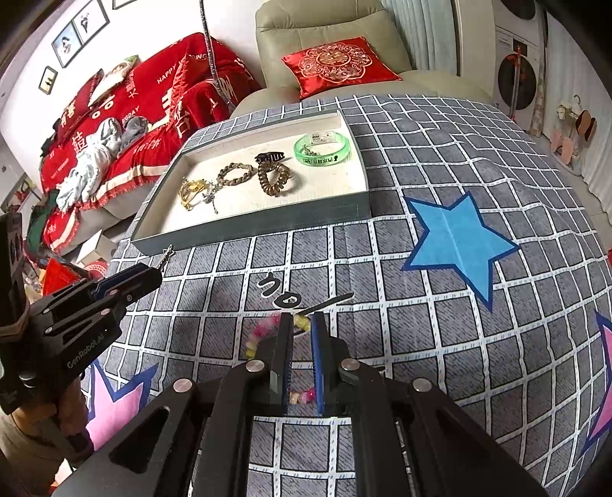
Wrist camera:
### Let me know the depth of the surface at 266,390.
73 mm

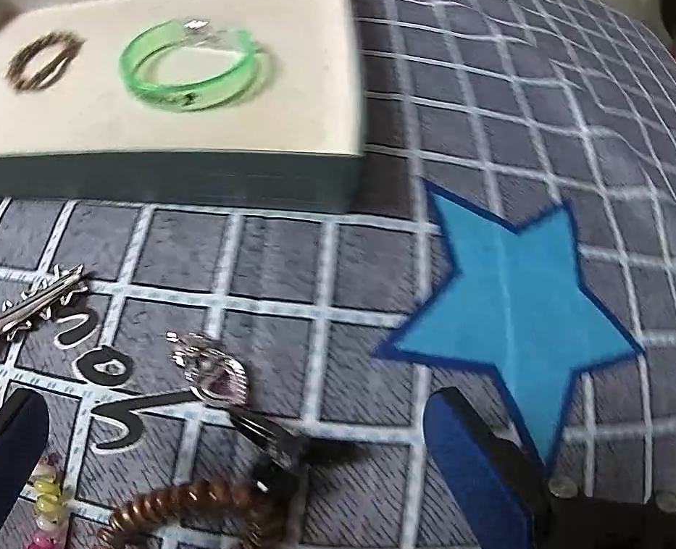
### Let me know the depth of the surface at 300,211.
185 mm

